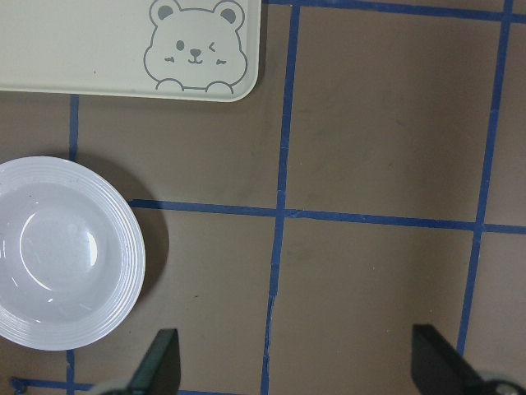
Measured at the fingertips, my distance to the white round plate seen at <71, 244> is 37.5 centimetres.
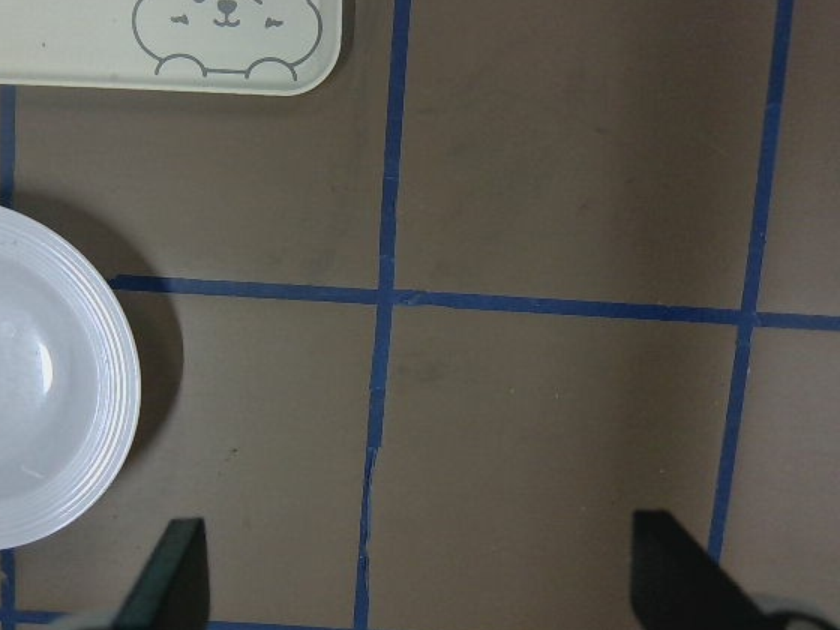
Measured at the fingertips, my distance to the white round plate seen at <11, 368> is 37.8 centimetres.
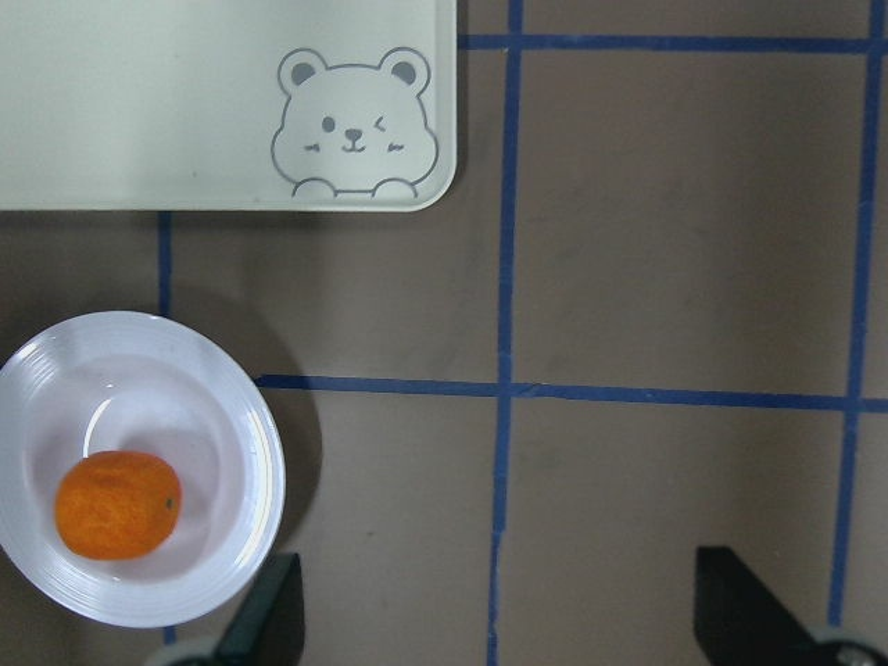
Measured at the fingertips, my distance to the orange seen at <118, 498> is 33.6 centimetres.
